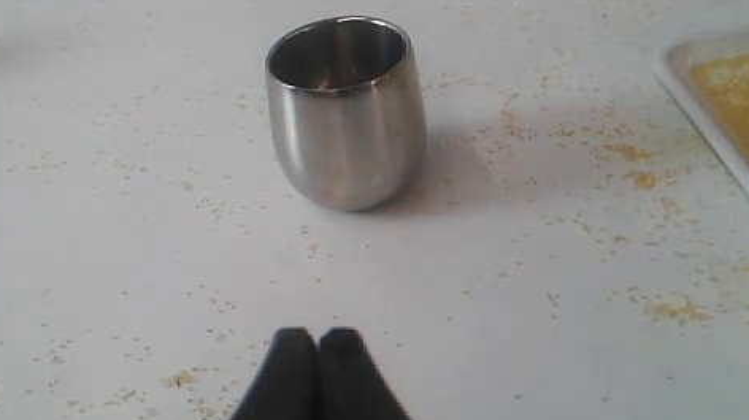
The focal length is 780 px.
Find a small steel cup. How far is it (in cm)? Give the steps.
Position in the image: (341, 73)
Opposite edges: (333, 18), (360, 209)
Apparent span = sqrt((360 - 333)^2 + (209 - 18)^2) = 193 px
True span: about 9.4 cm
Depth = focal length * true span / apparent span = 780 * 9.4 / 193 = 38.0 cm
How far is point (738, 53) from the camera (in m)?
0.429
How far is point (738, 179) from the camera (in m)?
0.351
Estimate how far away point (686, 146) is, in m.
0.377
